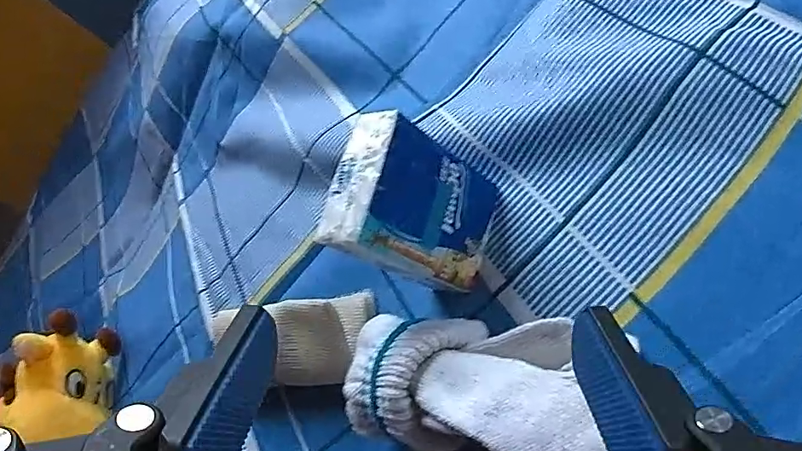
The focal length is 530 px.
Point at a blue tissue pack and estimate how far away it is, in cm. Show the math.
Pixel: (410, 216)
Endpoints: (390, 271), (434, 140)
Apparent size = sqrt((434 - 390)^2 + (271 - 140)^2) = 138 px
Actual size ≈ 5.2 cm
Depth = focal length * actual size / apparent size = 530 * 5.2 / 138 = 20.0 cm
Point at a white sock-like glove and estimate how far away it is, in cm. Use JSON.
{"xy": [487, 395], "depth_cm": 14.7}
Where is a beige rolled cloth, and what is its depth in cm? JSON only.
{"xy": [316, 335], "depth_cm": 23.2}
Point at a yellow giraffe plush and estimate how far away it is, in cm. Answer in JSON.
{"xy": [52, 386], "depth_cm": 30.4}
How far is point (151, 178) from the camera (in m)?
0.496
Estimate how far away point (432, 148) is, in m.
0.201
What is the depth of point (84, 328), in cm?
45.7
